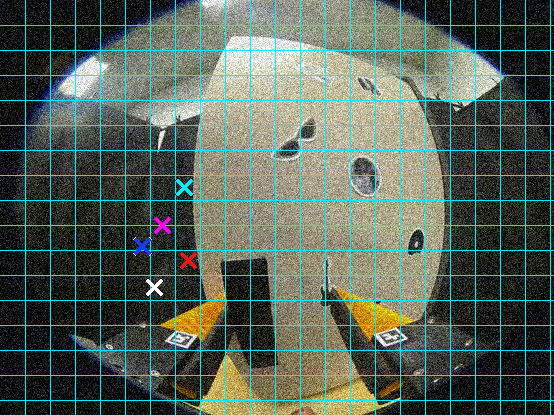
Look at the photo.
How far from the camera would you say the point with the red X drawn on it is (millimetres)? Around 843 mm.
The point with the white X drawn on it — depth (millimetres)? Around 757 mm.
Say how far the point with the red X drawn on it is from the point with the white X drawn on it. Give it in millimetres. Around 278 mm.
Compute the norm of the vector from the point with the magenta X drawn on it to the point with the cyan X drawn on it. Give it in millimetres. Around 262 mm.
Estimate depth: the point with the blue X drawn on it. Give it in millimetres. Around 766 mm.
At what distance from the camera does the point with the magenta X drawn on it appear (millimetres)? Around 870 mm.
